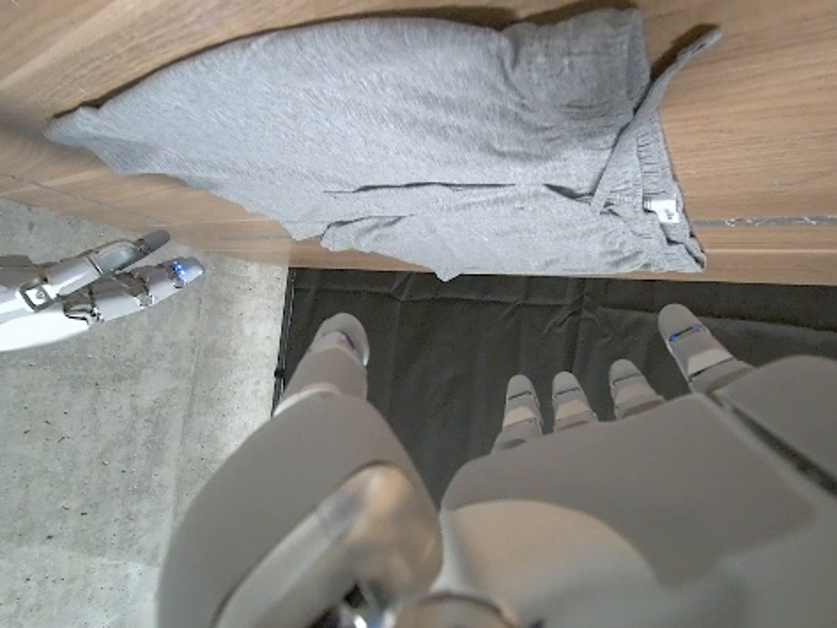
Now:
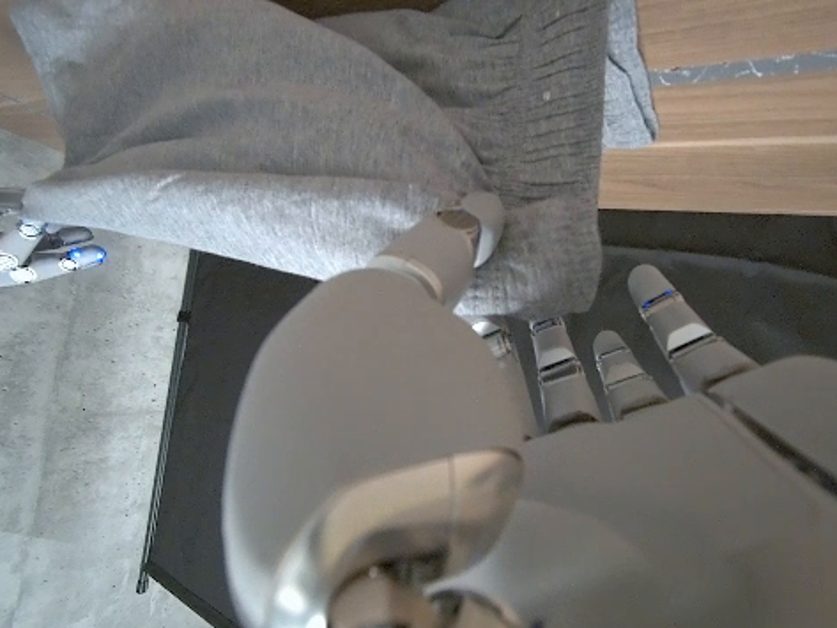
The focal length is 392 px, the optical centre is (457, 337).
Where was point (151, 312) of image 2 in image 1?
[251, 369]
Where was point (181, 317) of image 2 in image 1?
[277, 374]
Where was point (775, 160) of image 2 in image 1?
[833, 259]
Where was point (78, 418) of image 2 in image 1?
[199, 466]
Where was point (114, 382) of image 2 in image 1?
[224, 433]
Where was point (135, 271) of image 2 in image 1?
[238, 335]
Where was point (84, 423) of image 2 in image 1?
[203, 470]
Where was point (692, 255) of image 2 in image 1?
[756, 323]
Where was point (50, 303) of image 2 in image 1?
[178, 371]
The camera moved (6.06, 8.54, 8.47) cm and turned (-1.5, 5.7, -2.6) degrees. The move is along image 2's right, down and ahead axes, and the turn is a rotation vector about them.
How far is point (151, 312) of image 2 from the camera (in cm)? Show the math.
In image 1: (251, 369)
Lens distortion: small
With the camera's turn undone = (251, 369) rotated by (1.5, -5.7, 2.6) degrees = (198, 349)
Parallax in x = 198 - 151 = 47 px
Pixels from centre = 198 - 457 = -259 px
Depth = (focal length × move right - pixels from centre × move ahead) / parallax = (392 × 6.06 - (-259) × 8.47) / 47 = (2375.52 - (-2193.73)) / 47 = 4569.25 / 47 = 97.2 cm
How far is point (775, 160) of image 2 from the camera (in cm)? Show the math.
In image 1: (833, 259)
Lens distortion: small, but non-square pixels can throw off triangulation
Depth by eye ≈ 37.6 cm
